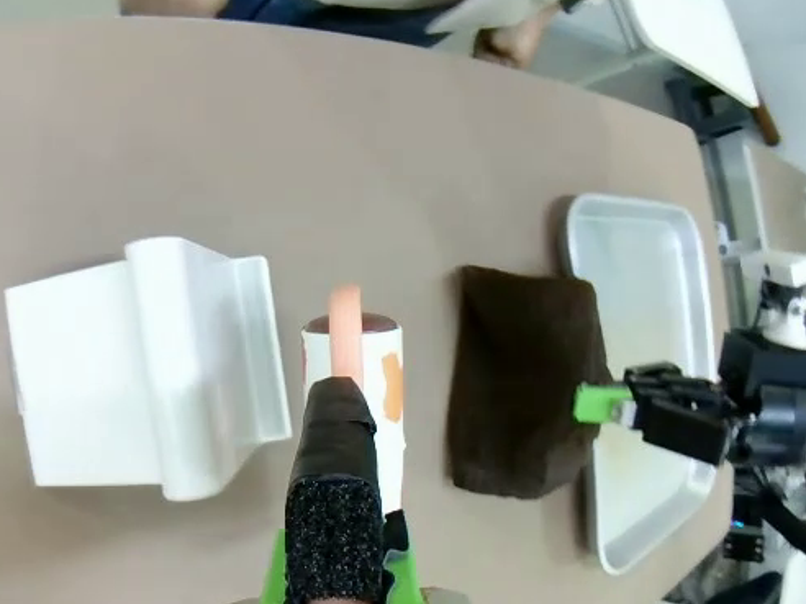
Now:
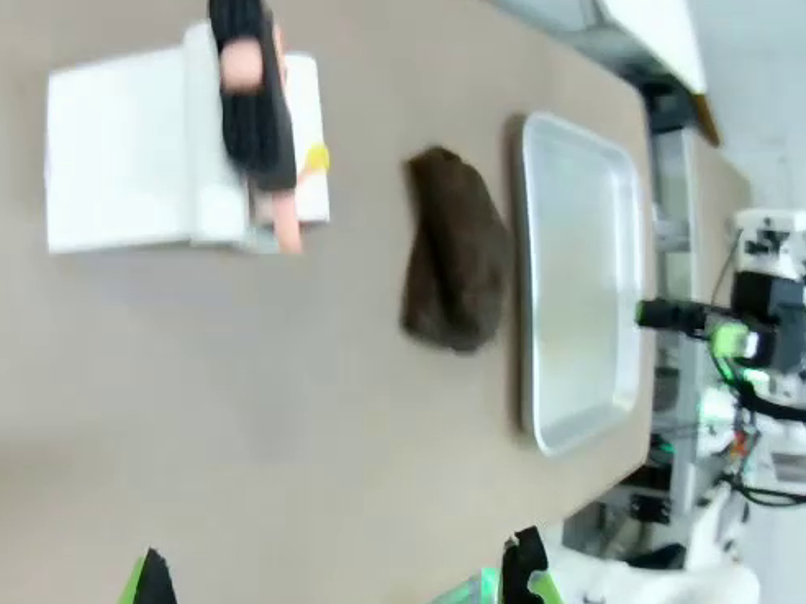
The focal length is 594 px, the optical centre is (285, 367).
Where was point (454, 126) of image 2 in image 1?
[491, 228]
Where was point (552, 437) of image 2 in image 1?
[620, 553]
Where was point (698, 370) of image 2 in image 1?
hidden
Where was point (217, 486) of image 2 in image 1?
out of view
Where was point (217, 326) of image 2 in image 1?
[228, 531]
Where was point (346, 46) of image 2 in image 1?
[354, 171]
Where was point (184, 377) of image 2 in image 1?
[197, 587]
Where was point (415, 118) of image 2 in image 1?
[445, 239]
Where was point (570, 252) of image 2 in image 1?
[635, 342]
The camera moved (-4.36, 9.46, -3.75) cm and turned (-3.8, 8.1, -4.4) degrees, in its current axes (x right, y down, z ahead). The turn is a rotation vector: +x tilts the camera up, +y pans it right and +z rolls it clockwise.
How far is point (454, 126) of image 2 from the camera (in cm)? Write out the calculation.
In image 1: (491, 228)
Lens distortion: too large to triangulate
Depth by eye: about 49.4 cm
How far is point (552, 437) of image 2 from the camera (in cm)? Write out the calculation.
In image 1: (620, 553)
Lens distortion: too large to triangulate
Depth by eye: about 59.8 cm
